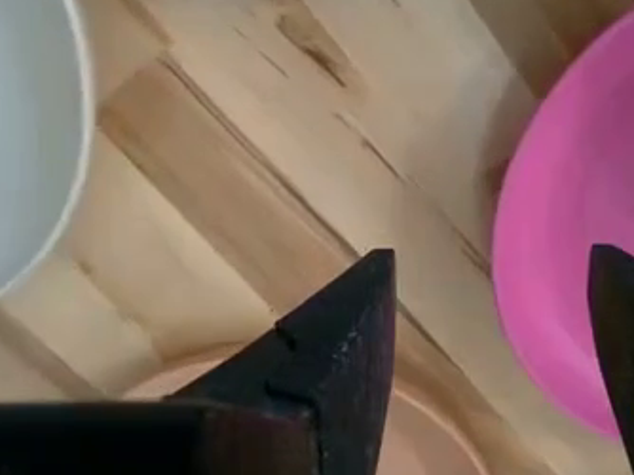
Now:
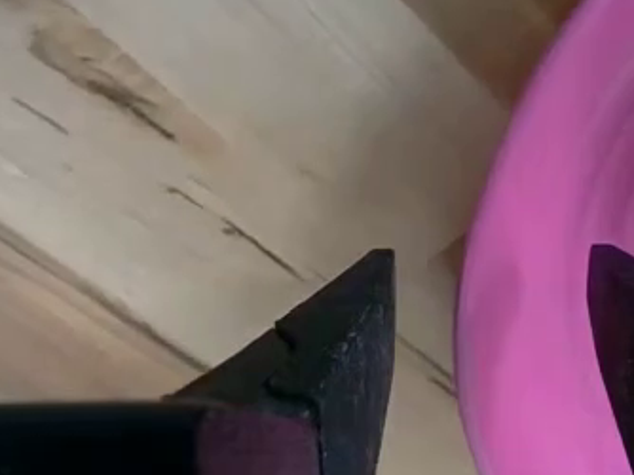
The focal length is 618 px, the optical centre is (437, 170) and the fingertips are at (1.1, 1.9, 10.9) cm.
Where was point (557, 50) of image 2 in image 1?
[571, 68]
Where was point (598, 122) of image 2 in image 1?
[586, 109]
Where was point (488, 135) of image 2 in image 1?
[522, 110]
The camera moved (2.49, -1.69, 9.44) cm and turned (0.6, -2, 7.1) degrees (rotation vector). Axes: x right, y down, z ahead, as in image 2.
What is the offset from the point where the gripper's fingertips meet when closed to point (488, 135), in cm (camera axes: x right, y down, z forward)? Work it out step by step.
Same point in image 1: (522, 110)
Lens distortion: small
Without the rotation = (522, 110) rotated by (-0.6, 2, -7.1) degrees = (536, 105)
Parallax in x = 536 − 488 = 48 px
Pixels from centre = 536 − 437 = 99 px
Depth = (focal length × move right − pixels from centre × move ahead) / parallax = (618 × 2.49 − 99 × 9.44) / 48 = (1538.82 − 934.56) / 48 = 604.26 / 48 = 12.6 cm
Right of the camera = (x − centre x) × depth / focal length = (488 − 437) × 12.6 / 618 = 1.0 cm
Down from the camera = (y − centre y) × depth / focal length = (135 − 170) × 12.6 / 618 = -0.7 cm
Offset = (right, down, depth) − fingertips = (1.0, -0.7, 12.6) − (1.1, 1.9, 10.9) = (-0.1, -2.6, 1.7) cm
Between the fingers? no
